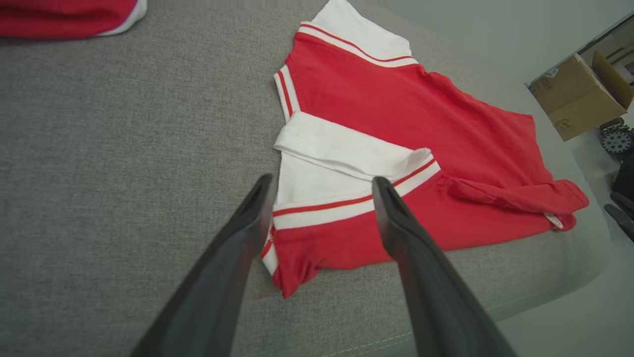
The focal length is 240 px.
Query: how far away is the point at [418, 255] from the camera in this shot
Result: 0.072 m
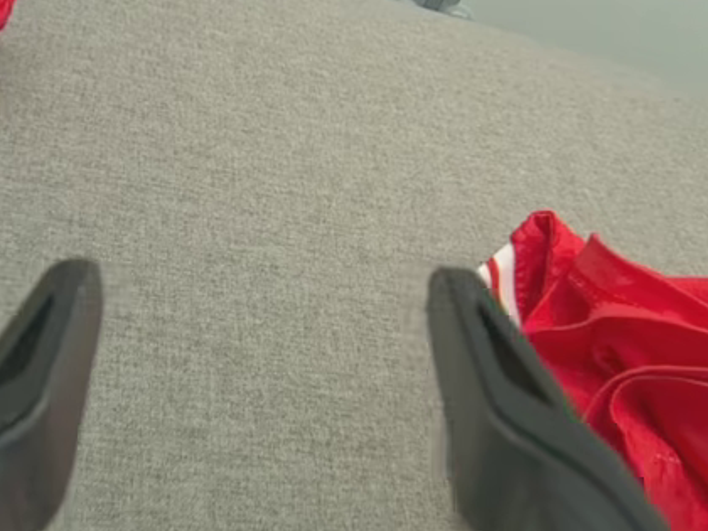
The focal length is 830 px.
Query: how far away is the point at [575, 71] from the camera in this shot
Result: 0.501 m
